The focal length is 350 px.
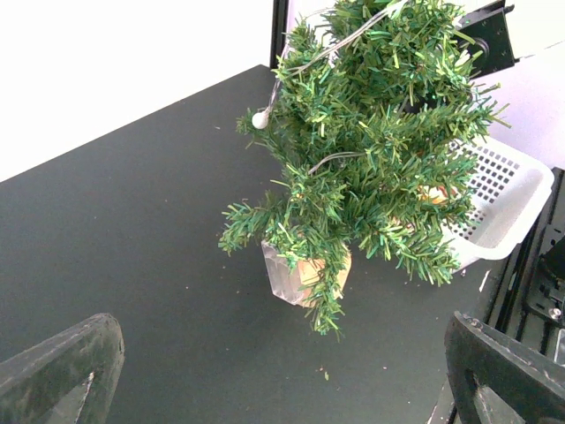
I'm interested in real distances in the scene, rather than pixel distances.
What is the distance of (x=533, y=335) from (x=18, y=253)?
0.702 metres

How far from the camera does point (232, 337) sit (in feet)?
1.366

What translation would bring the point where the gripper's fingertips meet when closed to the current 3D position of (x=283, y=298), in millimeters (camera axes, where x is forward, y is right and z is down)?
(356, 0, 76)

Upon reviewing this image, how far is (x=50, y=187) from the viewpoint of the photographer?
562 mm

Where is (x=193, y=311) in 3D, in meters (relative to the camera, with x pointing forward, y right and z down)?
(0.436, -0.113, 0.122)

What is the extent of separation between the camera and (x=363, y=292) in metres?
0.475

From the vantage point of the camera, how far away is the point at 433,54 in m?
0.213

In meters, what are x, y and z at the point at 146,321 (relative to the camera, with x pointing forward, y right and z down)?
(0.421, -0.167, 0.130)

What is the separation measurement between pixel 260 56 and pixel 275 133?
0.691 metres

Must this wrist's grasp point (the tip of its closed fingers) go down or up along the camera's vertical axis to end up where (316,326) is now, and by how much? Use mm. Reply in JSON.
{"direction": "down", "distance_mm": 67}

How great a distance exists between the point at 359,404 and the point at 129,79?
666 millimetres

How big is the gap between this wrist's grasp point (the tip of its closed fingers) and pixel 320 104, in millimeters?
177

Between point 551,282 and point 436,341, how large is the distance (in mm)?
215

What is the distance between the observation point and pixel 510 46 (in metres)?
0.344

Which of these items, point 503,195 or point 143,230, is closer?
point 143,230

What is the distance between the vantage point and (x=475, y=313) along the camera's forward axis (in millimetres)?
468

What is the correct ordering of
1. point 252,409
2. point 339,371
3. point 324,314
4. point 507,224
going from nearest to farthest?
point 324,314 < point 252,409 < point 339,371 < point 507,224

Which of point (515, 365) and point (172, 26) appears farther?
point (172, 26)

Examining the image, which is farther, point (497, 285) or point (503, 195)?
point (503, 195)

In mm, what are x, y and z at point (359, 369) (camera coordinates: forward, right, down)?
(402, 89, 181)

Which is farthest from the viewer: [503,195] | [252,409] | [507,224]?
[503,195]

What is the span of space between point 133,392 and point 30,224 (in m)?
0.310

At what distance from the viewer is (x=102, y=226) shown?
51.5 centimetres

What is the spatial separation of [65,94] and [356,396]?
636 millimetres

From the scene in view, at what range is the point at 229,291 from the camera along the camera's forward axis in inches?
18.06

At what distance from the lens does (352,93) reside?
0.268m

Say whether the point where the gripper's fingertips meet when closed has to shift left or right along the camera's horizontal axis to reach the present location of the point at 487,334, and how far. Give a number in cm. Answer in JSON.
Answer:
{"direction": "right", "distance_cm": 4.7}
